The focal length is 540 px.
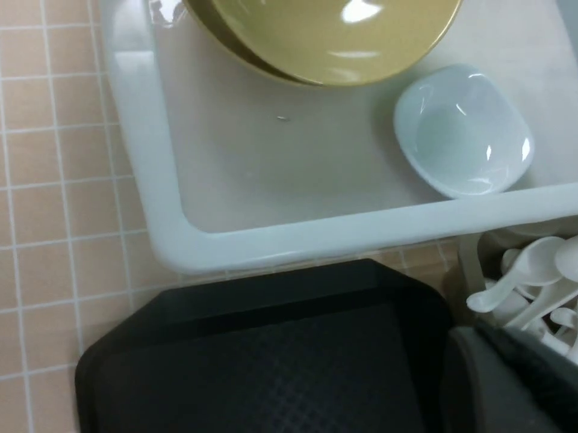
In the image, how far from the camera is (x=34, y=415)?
1.265 ft

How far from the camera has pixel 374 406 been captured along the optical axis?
439 millimetres

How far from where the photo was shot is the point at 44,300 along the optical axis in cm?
41.0

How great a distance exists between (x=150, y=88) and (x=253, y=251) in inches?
4.75

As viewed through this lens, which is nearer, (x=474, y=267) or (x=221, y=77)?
(x=474, y=267)

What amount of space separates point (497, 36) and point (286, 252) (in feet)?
1.354

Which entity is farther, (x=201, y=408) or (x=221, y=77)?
(x=221, y=77)

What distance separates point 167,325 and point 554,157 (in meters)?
0.413

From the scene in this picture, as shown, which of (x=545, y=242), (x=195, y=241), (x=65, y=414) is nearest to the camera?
(x=195, y=241)

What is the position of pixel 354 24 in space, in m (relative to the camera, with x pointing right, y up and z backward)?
(0.059, 0.171, -0.492)

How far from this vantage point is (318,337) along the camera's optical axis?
1.460 ft

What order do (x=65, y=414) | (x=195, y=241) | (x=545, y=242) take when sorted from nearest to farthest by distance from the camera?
(x=195, y=241) → (x=65, y=414) → (x=545, y=242)

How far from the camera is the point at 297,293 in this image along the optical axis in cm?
43.2

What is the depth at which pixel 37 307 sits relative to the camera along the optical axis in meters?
0.408

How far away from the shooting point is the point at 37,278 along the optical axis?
16.30 inches

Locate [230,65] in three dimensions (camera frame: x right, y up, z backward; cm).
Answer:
(-5.4, 14.0, -50.9)

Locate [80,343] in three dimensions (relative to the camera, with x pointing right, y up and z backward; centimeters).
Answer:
(-15.6, -9.5, -40.6)

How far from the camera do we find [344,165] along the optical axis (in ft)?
1.651

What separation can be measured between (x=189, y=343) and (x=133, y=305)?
0.052 m

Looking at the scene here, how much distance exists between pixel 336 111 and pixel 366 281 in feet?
0.557

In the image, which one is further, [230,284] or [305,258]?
[230,284]

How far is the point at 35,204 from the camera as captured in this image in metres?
0.431

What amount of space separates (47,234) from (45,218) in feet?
0.043
